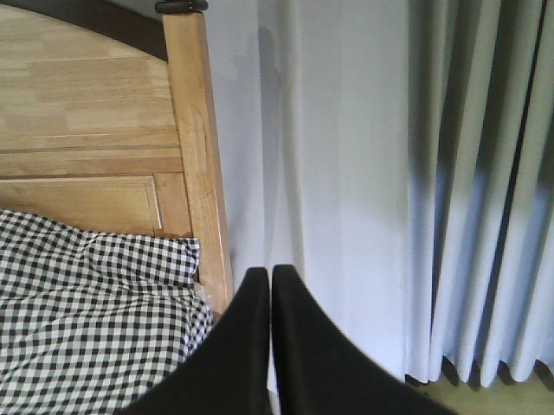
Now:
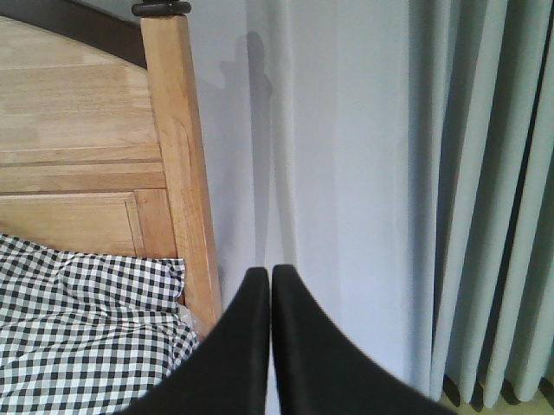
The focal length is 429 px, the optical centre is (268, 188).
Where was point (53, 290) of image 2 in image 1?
[79, 265]
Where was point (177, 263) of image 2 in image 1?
[192, 242]
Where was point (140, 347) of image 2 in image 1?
[160, 314]
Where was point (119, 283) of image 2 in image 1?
[139, 259]
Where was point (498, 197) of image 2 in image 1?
[493, 185]
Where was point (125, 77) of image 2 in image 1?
[147, 69]
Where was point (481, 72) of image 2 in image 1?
[477, 66]
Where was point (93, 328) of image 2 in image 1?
[117, 298]
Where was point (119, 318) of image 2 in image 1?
[140, 291]
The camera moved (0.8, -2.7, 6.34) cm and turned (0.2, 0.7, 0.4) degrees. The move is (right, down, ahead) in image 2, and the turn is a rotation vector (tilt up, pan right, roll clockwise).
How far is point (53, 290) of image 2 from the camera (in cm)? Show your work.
Same point in image 1: (79, 265)
Lens distortion: small
Corrected for the turn = (79, 265) rotated by (-0.2, -0.7, -0.4) degrees = (73, 268)
Disparity in y = 268 - 290 = -22 px
Pixels from centre = 268 - 188 = 80 px
Depth = (focal length × move down - pixels from centre × move ahead) / disparity = (429 × (-2.7) - 80 × 6.34) / (-22) = (-1158.3 - 507.2) / (-22) = -1665.5 / (-22) = 75.7 cm
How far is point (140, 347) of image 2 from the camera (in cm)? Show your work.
Same point in image 1: (160, 314)
Lens distortion: small
Corrected for the turn = (160, 314) rotated by (-0.2, -0.7, -0.4) degrees = (155, 317)
Disparity in y = 317 - 347 = -30 px
Pixels from centre = 317 - 188 = 129 px
Depth = (focal length × move down - pixels from centre × move ahead) / disparity = (429 × (-2.7) - 129 × 6.34) / (-30) = (-1158.3 - 817.86) / (-30) = -1976.16 / (-30) = 65.9 cm
